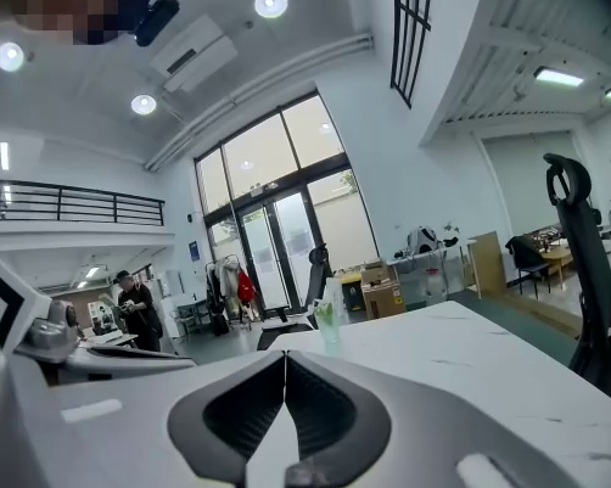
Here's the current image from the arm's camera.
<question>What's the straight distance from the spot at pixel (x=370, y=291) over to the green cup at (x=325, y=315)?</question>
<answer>1.86 metres</answer>
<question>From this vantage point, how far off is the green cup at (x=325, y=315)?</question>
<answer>0.58 metres</answer>
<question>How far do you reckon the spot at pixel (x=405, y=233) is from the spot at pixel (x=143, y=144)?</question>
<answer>6.58 metres</answer>
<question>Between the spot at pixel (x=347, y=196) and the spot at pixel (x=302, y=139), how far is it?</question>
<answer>1.50 metres</answer>
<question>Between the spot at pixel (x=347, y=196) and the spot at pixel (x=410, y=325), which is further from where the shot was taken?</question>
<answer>the spot at pixel (x=347, y=196)</answer>
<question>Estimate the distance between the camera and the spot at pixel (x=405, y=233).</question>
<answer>2.70 metres</answer>
